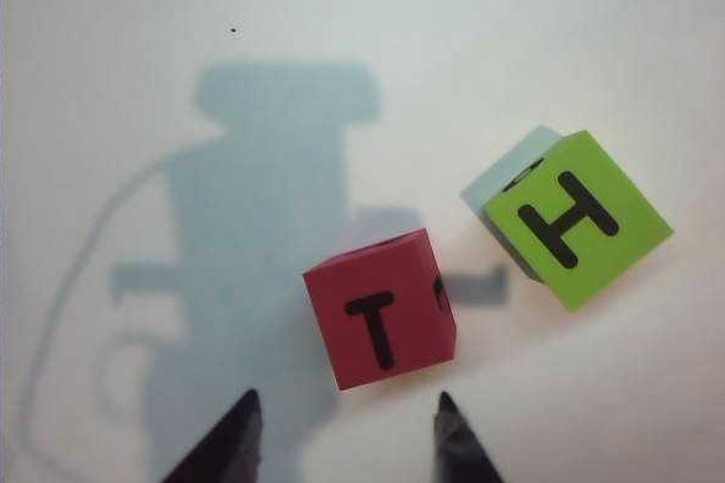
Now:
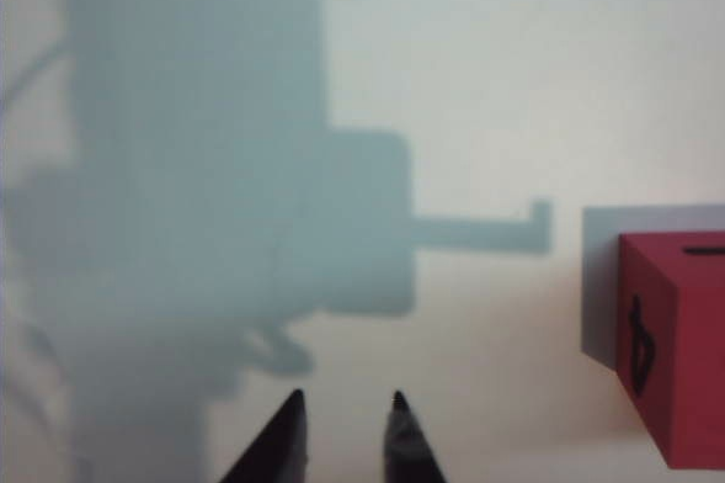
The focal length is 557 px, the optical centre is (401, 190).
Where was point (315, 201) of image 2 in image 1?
[149, 284]
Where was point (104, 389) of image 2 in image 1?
[46, 454]
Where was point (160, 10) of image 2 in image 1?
[37, 192]
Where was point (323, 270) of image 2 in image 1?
[164, 330]
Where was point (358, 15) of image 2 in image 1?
[148, 163]
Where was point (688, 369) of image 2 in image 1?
[323, 316]
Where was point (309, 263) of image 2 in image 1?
[155, 327]
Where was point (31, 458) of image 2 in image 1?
out of view
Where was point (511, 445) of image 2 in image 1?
[317, 423]
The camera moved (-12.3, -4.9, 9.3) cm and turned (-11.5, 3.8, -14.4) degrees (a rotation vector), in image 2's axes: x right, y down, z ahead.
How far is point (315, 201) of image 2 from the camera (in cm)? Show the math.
Match in image 1: (149, 284)
Lens distortion: small
Without the rotation = (149, 284) rotated by (11.5, -3.8, 14.4) degrees = (102, 101)
Disparity in x = 102 - 315 = -213 px
Pixels from centre = 102 - 401 = -299 px
Depth = (focal length * move right - pixels from centre * move ahead) / disparity = (557 * (-12.3) - (-299) * 9.3) / (-213) = (-6851.1 - (-2780.7)) / (-213) = -4070.4 / (-213) = 19.1 cm
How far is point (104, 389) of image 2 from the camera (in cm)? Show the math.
Match in image 1: (46, 454)
Lens distortion: small
Without the rotation = (46, 454) rotated by (11.5, -3.8, 14.4) degrees = (-27, 240)
Disparity in y = 240 - 389 = -149 px
Pixels from centre = 240 - 190 = 50 px
Depth = (focal length * move down - pixels from centre * move ahead) / disparity = (557 * (-4.9) - 50 * 9.3) / (-149) = (-2729.3 - 465) / (-149) = -3194.3 / (-149) = 21.4 cm
